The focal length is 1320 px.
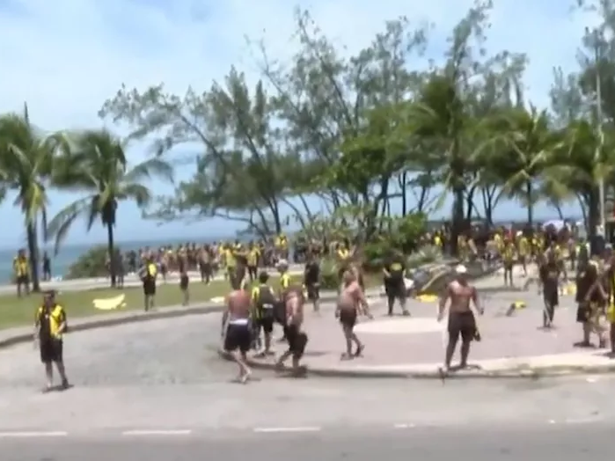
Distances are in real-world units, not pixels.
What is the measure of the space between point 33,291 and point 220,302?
10597 millimetres

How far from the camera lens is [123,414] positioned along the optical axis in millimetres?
16065

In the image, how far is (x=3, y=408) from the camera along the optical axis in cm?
1715

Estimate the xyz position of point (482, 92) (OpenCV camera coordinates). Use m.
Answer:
(7.52, -5.92, 57.31)

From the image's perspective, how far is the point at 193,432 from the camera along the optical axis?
1424cm

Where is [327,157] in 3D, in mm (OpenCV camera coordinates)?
(866, -3159, 57016)

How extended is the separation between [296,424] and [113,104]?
4588 centimetres

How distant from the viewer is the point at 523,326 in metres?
25.6

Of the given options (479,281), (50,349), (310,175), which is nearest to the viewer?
(50,349)

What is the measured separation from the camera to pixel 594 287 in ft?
67.3

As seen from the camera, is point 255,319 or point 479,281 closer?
point 255,319

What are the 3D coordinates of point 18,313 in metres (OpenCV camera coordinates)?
(-7.55, 2.18, 34.38)

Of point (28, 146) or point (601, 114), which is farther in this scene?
point (601, 114)

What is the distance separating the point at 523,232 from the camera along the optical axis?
52.7 meters

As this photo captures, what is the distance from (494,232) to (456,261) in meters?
13.7

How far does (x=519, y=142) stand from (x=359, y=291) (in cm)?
2864

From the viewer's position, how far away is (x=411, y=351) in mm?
21756

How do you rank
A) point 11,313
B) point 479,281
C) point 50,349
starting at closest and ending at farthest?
point 50,349 → point 11,313 → point 479,281

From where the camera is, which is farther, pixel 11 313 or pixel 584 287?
pixel 11 313

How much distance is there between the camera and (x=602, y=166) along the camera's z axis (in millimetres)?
50353

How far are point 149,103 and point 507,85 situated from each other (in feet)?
51.4

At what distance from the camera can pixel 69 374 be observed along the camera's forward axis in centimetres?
2139

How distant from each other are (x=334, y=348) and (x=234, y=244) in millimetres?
31629
